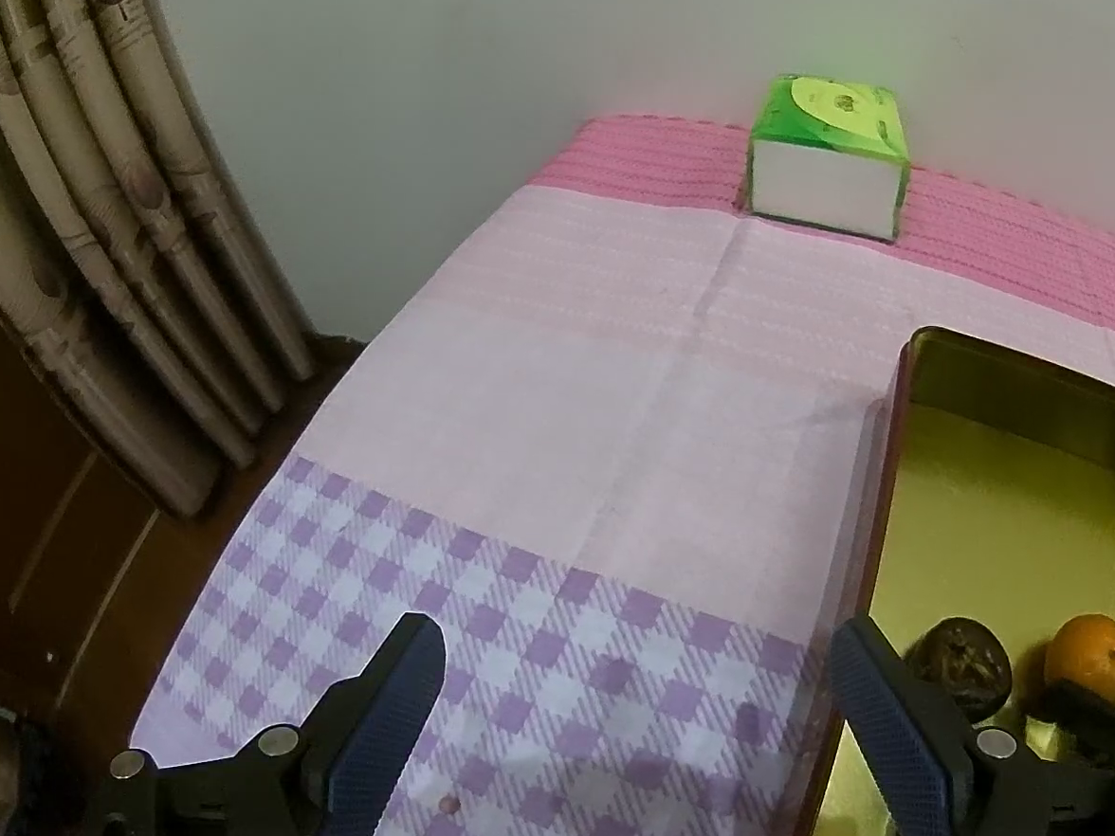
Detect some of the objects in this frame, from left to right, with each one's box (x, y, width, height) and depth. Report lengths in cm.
- green white box: [747, 75, 163, 166], 29.0 cm
- dark brown mushroom: [906, 617, 107, 106], 16.2 cm

